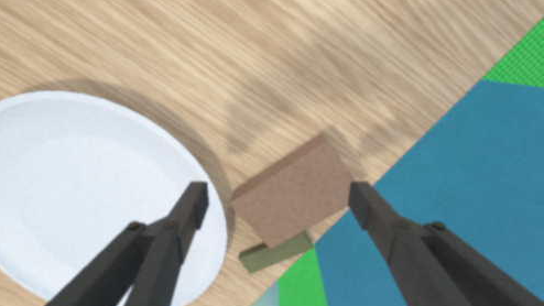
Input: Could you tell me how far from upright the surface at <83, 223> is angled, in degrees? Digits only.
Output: 90
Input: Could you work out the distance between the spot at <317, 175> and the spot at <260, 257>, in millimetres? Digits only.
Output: 94
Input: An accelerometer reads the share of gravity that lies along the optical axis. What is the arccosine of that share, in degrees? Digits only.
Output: 22
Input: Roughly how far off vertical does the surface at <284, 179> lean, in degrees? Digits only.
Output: 90
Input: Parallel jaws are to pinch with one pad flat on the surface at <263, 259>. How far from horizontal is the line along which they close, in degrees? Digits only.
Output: 90
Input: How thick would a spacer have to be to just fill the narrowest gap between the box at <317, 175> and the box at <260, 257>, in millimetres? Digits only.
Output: 6
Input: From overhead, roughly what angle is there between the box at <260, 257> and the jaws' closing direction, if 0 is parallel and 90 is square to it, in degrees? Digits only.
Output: 30
